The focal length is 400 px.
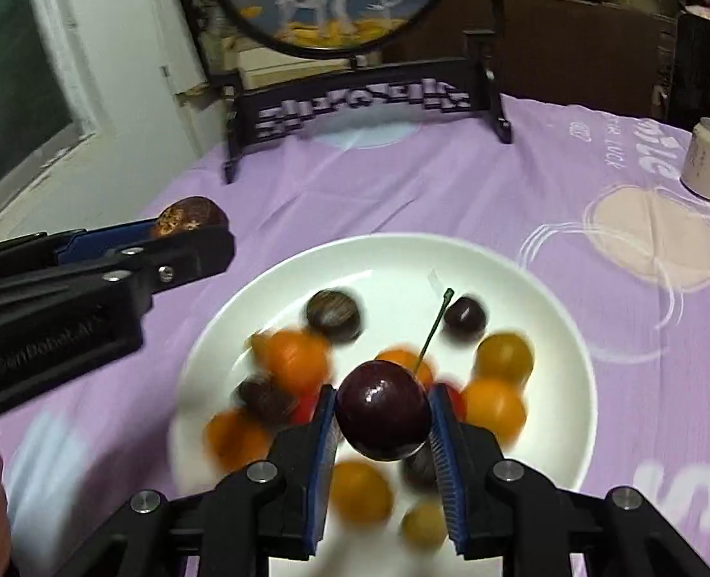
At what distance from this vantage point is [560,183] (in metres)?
0.377

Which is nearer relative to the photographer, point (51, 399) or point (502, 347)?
point (502, 347)

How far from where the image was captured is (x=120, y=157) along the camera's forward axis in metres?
1.135

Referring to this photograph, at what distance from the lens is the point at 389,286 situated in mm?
297

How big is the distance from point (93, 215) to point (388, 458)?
136.9 centimetres

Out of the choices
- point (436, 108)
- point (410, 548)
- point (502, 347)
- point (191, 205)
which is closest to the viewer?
point (191, 205)

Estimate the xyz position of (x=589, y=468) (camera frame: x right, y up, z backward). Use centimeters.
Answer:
(13.6, -10.6, -18.6)

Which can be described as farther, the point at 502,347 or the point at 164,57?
the point at 164,57

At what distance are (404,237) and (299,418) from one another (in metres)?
0.155

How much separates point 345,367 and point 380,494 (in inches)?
3.99

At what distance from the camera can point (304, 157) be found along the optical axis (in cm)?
50.1

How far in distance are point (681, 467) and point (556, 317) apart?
0.134 m

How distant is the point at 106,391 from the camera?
0.936 ft

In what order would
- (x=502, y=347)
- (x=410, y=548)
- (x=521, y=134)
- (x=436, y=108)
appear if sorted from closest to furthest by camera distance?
(x=410, y=548) → (x=502, y=347) → (x=521, y=134) → (x=436, y=108)

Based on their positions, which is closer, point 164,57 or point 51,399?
point 51,399

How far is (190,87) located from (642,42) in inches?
59.02

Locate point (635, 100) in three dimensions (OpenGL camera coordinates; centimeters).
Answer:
(77.1, 53.8, -81.2)

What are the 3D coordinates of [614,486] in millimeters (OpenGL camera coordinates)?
(149, -116, -173)

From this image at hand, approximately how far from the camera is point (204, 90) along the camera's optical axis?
1297 mm

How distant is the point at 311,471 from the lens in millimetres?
79

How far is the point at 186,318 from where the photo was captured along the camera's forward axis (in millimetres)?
329

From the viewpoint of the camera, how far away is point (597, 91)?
859 mm

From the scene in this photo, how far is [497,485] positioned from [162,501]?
6.7cm
